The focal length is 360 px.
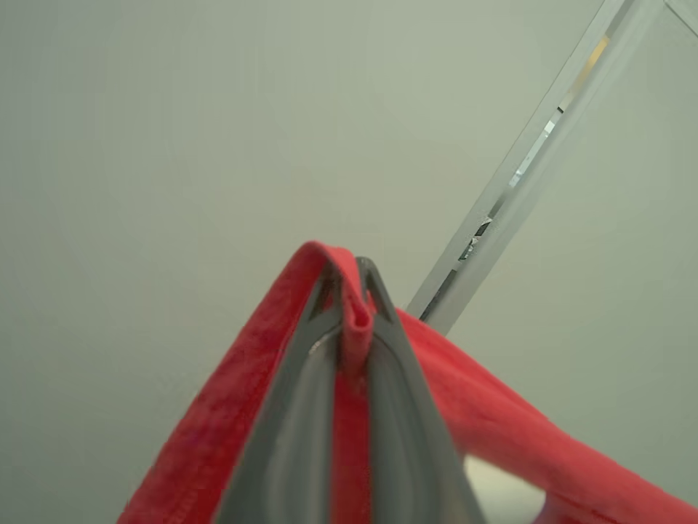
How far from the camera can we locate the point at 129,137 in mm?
403

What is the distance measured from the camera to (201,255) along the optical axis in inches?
17.98

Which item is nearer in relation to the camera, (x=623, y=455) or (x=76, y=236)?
(x=76, y=236)

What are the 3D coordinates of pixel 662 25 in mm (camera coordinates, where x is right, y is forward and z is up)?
(477, 512, 358)

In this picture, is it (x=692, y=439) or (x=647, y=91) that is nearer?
(x=647, y=91)

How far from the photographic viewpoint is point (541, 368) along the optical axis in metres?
0.618

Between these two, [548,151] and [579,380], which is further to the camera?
[579,380]

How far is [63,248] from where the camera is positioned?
0.417 metres

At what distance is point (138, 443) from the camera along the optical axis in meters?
0.504

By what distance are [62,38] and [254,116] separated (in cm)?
22.5

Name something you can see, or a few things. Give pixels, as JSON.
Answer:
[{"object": "red garment", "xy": [496, 421]}]

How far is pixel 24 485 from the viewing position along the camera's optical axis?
482mm

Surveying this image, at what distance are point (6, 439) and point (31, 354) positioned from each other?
0.141 m

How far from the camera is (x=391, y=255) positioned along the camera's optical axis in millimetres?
517

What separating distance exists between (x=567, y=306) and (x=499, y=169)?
0.876ft

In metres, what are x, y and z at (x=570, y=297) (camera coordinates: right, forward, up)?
(0.368, 0.597, -0.059)

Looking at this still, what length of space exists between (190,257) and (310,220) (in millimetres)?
164

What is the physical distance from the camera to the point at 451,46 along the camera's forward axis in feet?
1.500
